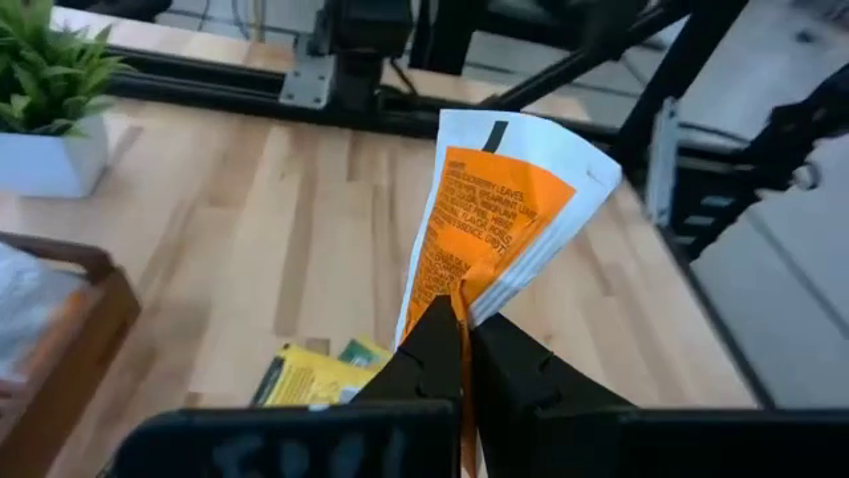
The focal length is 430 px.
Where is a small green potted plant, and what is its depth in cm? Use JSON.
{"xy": [57, 67], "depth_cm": 28.4}
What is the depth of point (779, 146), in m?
0.590
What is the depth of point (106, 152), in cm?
38.2
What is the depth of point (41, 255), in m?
0.254
